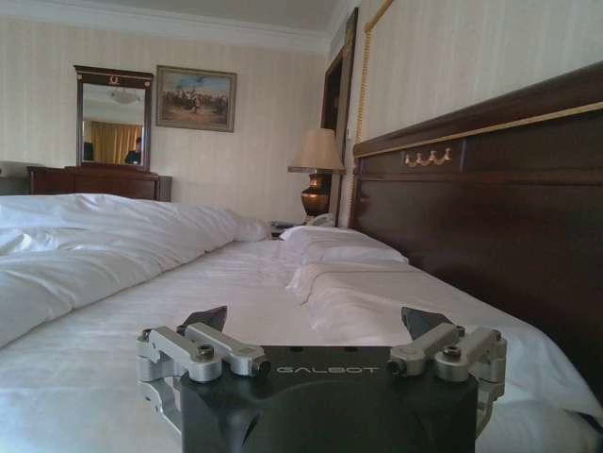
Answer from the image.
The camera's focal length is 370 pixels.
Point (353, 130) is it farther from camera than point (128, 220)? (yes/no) Yes
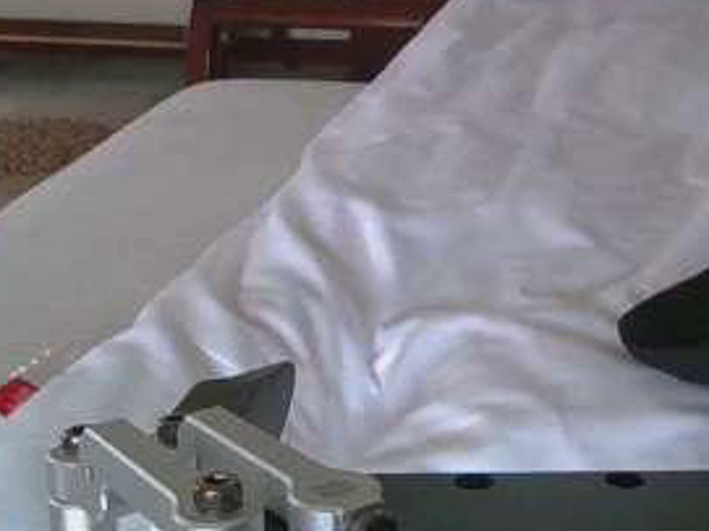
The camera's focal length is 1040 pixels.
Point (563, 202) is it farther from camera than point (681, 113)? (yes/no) No
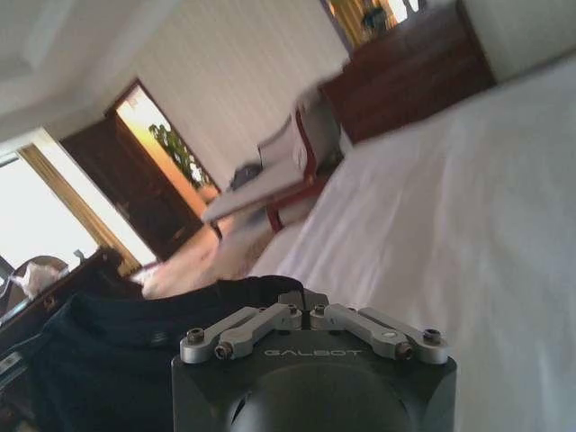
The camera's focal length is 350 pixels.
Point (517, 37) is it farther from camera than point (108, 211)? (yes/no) No
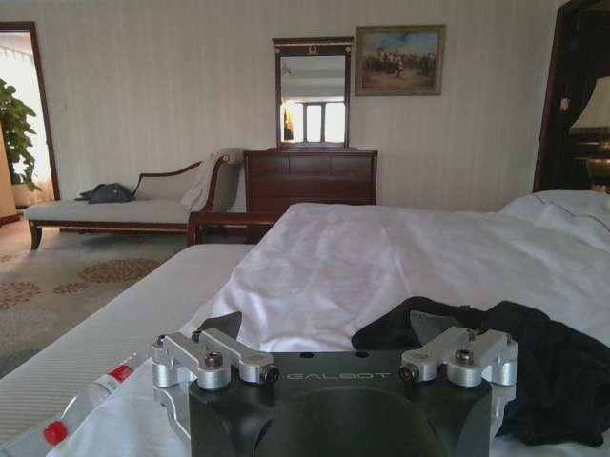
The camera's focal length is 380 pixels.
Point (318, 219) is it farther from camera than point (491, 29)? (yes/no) No
